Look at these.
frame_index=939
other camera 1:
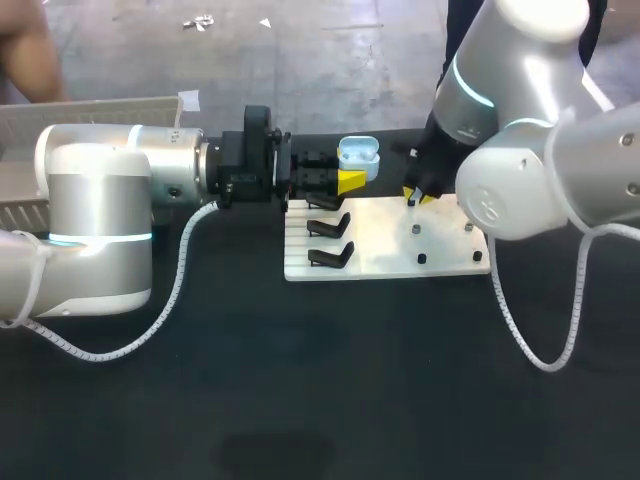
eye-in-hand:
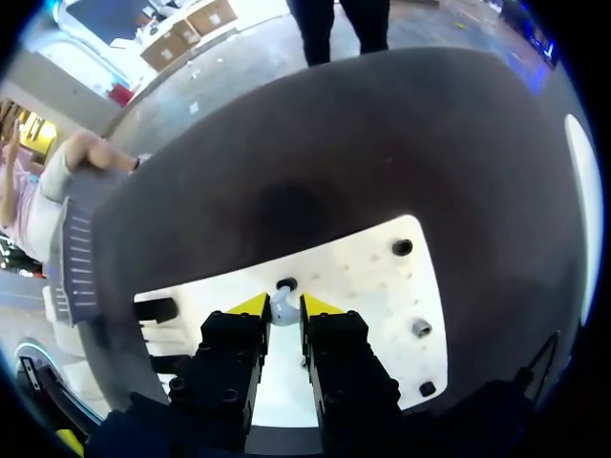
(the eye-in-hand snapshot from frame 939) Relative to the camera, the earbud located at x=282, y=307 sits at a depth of 9.8 cm.
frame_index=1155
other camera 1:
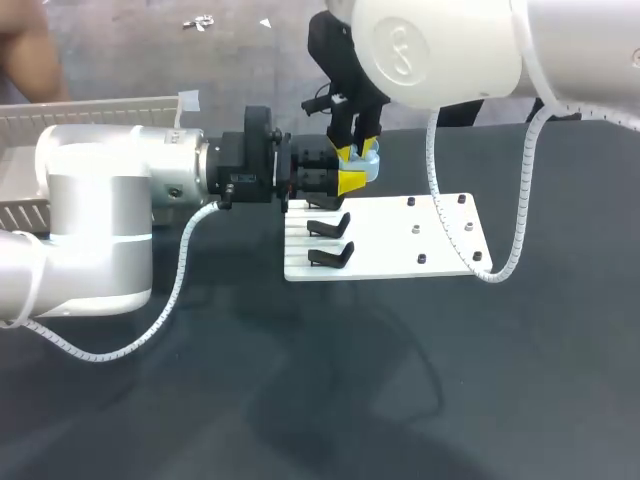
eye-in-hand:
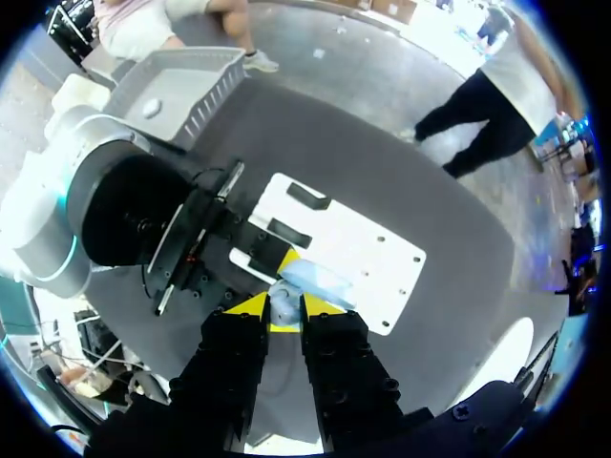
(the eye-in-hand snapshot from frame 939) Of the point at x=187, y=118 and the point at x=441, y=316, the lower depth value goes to the point at x=441, y=316.
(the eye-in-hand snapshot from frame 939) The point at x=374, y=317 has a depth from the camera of 11.6 cm.
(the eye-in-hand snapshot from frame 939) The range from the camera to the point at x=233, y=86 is 125.2 cm.
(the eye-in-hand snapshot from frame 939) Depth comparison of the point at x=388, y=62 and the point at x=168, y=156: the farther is the point at x=168, y=156.
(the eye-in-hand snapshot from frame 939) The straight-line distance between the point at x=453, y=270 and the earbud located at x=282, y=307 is 12.4 cm.
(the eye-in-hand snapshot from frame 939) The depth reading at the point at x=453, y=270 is 11.0 cm.
